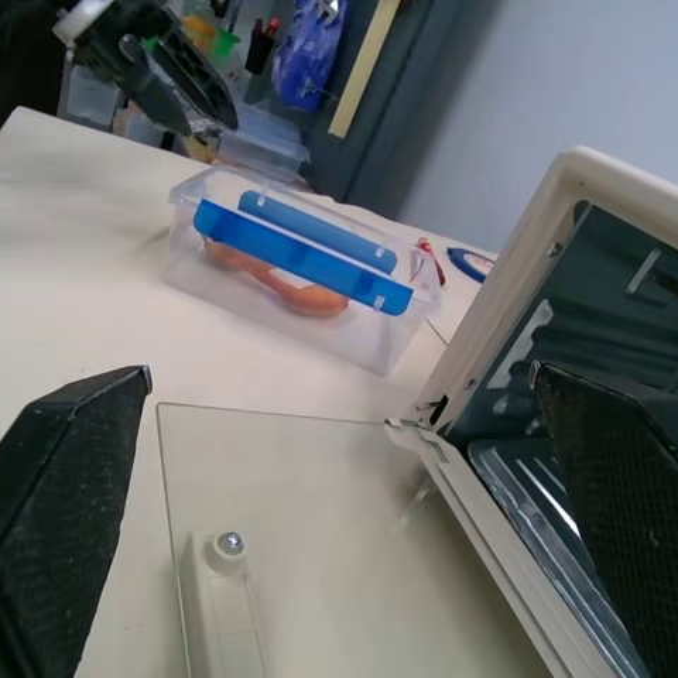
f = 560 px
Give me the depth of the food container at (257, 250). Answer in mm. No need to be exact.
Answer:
377
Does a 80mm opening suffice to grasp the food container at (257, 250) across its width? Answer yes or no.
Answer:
No
